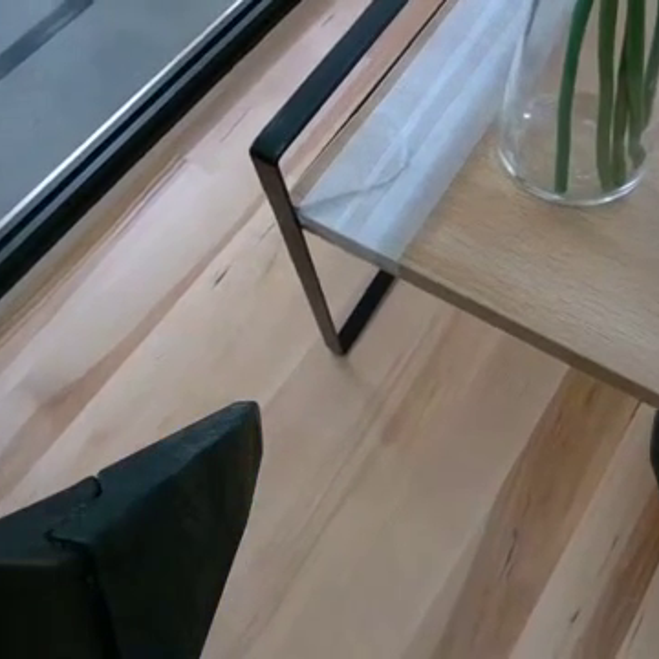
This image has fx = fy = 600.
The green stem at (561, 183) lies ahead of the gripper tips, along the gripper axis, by 0.13 m.
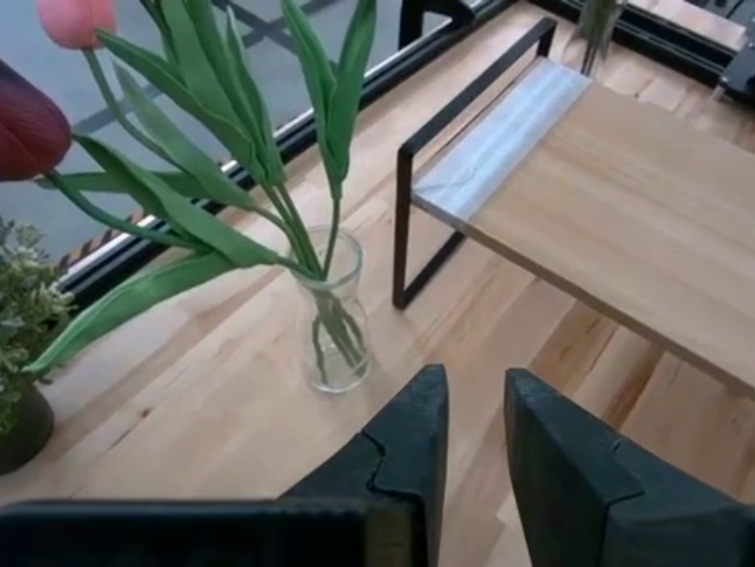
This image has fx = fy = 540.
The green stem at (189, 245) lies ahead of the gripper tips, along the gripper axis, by 0.14 m.
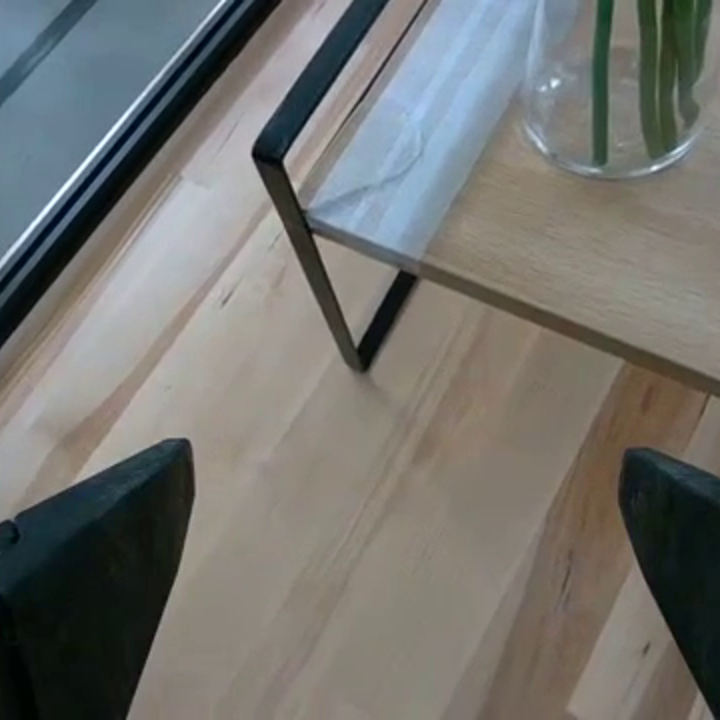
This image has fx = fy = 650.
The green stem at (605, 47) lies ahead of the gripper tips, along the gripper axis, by 0.11 m.
